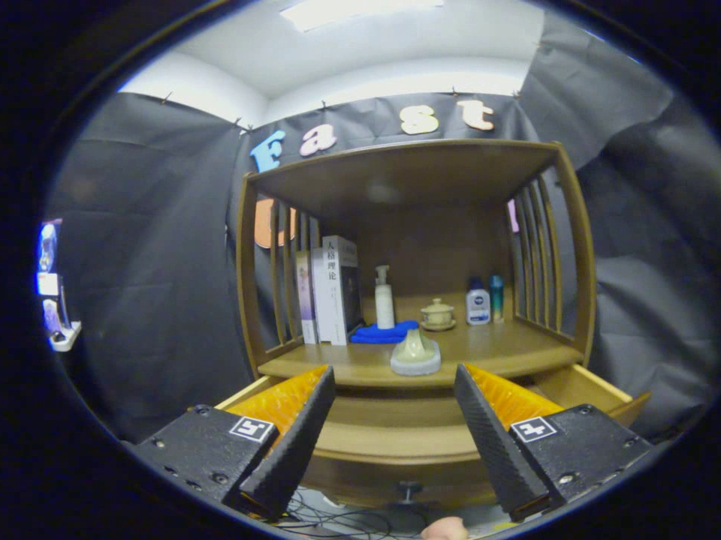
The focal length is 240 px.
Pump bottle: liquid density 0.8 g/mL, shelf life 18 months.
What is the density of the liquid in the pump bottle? The liquid's density is 0.8 g/mL.
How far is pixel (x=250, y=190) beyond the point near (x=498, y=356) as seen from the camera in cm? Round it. 9
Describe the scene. A wooden cabinet with slatted sides stands in front of dark hanging sheets, holding books, bottles, a blue cloth and a small lidded cup. Colourful letters hang above it, and two gripper fingers with orange inner pads reach in from below.
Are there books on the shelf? Yes, on the left side.
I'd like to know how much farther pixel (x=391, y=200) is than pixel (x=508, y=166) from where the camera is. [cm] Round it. 22
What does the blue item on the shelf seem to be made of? It seems to be made of soft fabric.
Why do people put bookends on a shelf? Bookends keep a row of books upright so they don't topple over.
